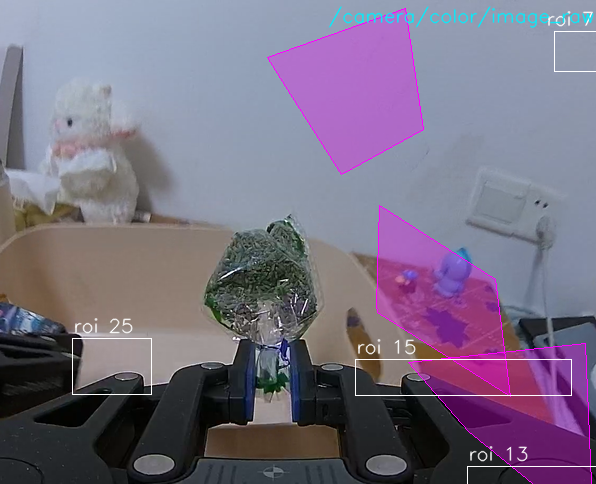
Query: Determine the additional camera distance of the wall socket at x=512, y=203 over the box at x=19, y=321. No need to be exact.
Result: About 380 mm.
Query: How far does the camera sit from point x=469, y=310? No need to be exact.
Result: About 512 mm.
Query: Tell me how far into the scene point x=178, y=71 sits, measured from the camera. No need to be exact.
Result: About 528 mm.
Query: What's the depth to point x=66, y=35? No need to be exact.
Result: About 508 mm.
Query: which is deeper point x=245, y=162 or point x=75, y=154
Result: Point x=245, y=162.
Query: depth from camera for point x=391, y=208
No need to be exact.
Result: About 581 mm.
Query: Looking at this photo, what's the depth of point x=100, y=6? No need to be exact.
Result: About 486 mm.
